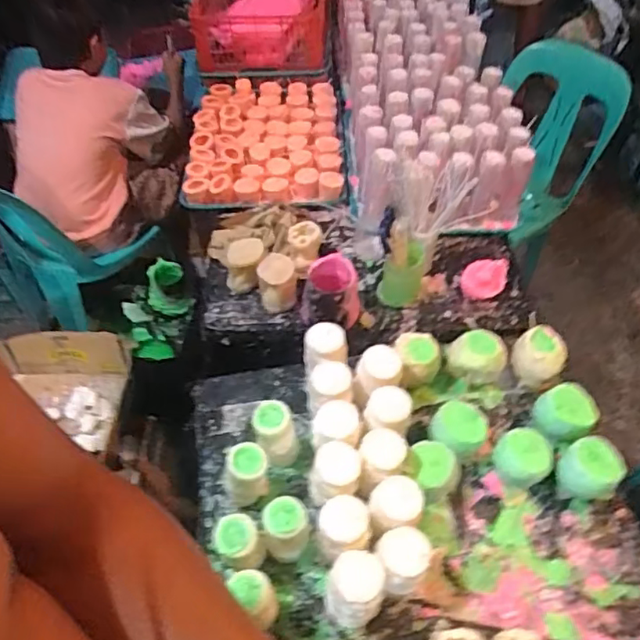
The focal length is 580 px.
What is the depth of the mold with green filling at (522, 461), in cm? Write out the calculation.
Endpoints: (491, 458), (553, 458)
True size ≈ 8.6 cm
Size in pixels = 553 - 491 = 62 px
Distance = focal length × true size / size in pixels = 580 × 8.6 / 62 = 80.5 cm
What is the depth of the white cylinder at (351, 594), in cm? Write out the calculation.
Endpoints: (355, 550), (355, 630)
True size ≈ 9.4 cm
Size in pixels = 630 - 550 = 80 px
Distance = focal length × true size / size in pixels = 580 × 9.4 / 80 = 68.2 cm
